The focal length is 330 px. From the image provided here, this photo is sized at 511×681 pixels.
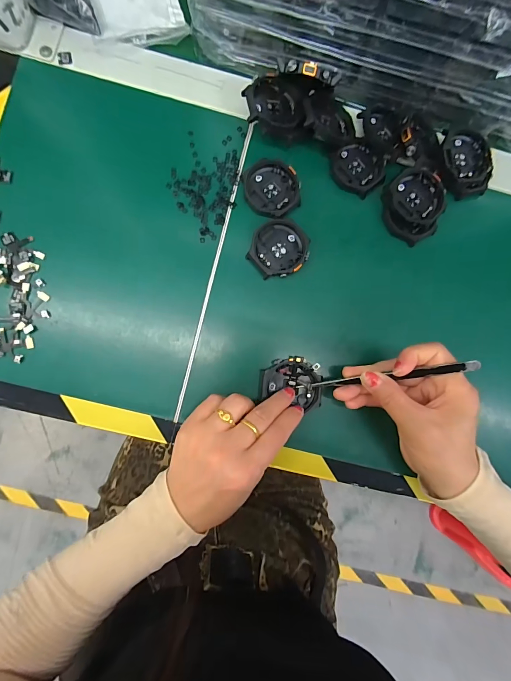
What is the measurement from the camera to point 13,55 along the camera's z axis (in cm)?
29.9

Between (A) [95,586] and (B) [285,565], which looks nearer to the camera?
(A) [95,586]

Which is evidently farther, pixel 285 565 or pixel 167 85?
pixel 285 565

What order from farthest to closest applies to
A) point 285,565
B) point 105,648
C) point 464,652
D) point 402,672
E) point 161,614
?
point 464,652 → point 402,672 → point 285,565 → point 161,614 → point 105,648

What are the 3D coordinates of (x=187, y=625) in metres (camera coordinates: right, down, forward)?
(-0.061, 0.254, 0.297)

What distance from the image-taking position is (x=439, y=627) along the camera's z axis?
41.87 inches

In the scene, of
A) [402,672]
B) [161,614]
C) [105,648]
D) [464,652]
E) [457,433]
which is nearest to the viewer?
[457,433]

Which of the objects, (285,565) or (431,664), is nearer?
(285,565)

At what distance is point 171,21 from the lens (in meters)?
0.315

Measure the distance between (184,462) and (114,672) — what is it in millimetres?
184

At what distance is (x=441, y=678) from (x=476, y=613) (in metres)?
0.226

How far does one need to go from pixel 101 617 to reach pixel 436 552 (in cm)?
115.0

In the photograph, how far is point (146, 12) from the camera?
0.319 meters

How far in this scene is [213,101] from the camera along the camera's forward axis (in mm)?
307

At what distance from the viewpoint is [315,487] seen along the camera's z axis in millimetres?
486

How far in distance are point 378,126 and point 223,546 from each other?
1.488 ft

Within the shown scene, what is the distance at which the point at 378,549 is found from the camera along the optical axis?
1.045m

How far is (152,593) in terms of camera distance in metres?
0.322

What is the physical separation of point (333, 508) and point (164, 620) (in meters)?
0.877

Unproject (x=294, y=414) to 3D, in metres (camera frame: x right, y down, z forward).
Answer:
(0.032, 0.060, 0.271)

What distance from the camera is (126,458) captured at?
44.8 cm

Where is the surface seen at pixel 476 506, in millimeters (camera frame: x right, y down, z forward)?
(161, 121, 243)

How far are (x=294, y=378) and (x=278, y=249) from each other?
11.7 centimetres
